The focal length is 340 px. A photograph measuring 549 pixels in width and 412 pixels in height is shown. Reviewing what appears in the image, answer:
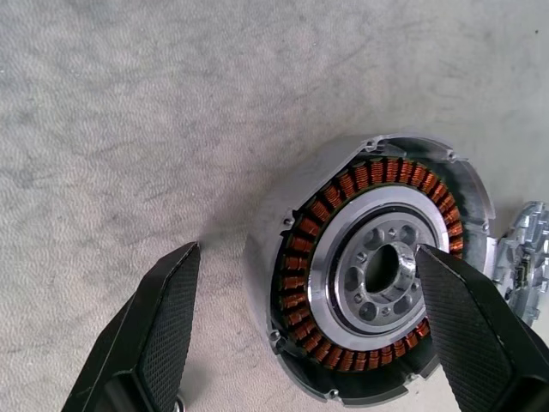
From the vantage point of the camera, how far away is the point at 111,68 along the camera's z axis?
88 millimetres

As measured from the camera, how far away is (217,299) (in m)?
0.112

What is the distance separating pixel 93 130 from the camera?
88 mm

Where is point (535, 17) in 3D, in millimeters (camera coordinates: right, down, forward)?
(130, -92, 165)

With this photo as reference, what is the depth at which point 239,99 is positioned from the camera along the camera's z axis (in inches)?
4.13

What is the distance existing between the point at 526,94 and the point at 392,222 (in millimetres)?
127

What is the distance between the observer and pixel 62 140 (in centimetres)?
8.6

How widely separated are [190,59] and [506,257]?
16.6cm

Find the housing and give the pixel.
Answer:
(369, 274)

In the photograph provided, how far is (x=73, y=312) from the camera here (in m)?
0.093

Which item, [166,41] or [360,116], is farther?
[360,116]

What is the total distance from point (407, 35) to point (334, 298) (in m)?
0.107

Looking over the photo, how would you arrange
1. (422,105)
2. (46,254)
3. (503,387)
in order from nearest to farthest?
1. (503,387)
2. (46,254)
3. (422,105)

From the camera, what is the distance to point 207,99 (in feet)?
0.328

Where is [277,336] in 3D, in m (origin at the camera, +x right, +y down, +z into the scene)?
(0.002, 0.037, 0.094)

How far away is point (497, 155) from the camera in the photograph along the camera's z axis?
16.8cm

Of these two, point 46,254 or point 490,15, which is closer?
point 46,254
